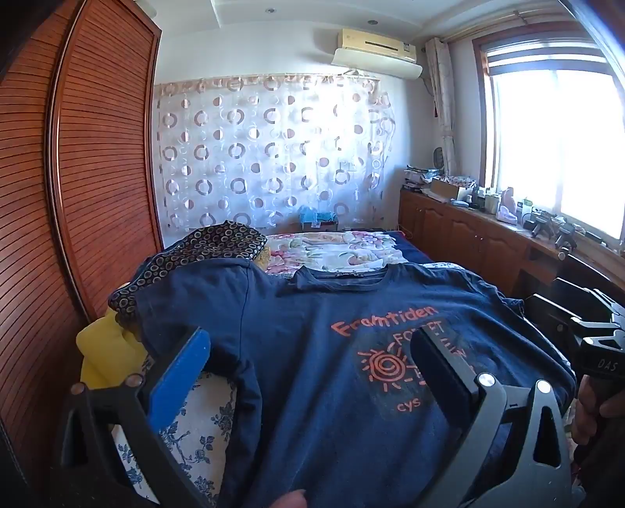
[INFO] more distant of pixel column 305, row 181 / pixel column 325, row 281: pixel column 305, row 181
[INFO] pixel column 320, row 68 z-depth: 1.7 m
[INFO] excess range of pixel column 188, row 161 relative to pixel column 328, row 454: 1.6 m
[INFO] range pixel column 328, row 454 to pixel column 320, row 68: 2.4 m
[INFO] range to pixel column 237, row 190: 2.0 m
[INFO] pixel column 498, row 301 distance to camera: 0.4 m
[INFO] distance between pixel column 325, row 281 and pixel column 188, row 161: 1.9 m
